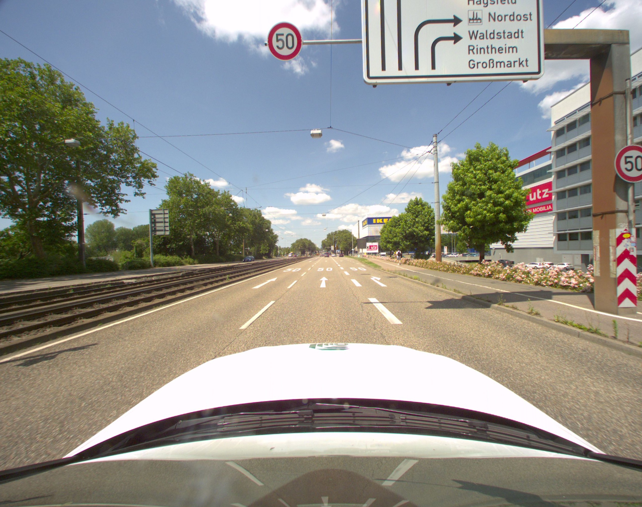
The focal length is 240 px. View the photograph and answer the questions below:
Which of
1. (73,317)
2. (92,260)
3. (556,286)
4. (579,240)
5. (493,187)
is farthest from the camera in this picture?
(579,240)

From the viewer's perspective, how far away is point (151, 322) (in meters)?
5.90

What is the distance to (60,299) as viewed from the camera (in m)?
9.87

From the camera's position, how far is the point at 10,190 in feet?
72.7

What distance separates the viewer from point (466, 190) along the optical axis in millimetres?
13628

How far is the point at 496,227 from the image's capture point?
42.1ft

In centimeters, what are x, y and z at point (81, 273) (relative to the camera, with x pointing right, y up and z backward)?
(-2277, -200, -2239)

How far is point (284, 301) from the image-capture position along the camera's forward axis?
8171 millimetres

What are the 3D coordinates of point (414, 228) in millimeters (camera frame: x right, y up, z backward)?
(9470, 2469, -25721)

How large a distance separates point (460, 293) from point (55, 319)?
1244 centimetres

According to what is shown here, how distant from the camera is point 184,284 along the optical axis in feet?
43.7

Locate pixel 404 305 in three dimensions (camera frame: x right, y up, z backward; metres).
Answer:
(2.37, -1.57, -7.17)

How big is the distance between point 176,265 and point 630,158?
4429cm

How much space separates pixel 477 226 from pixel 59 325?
56.6 ft

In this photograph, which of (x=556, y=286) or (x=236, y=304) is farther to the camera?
(x=556, y=286)

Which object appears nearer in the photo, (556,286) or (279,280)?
(556,286)

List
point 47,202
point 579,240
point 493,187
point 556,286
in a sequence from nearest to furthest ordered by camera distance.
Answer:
point 556,286
point 493,187
point 47,202
point 579,240

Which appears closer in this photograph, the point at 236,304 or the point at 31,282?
the point at 236,304

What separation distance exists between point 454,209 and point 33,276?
101 ft

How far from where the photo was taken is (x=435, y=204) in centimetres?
2101

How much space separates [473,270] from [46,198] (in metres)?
32.4

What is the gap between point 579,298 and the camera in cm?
670

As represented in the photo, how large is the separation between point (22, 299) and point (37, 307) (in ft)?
3.64
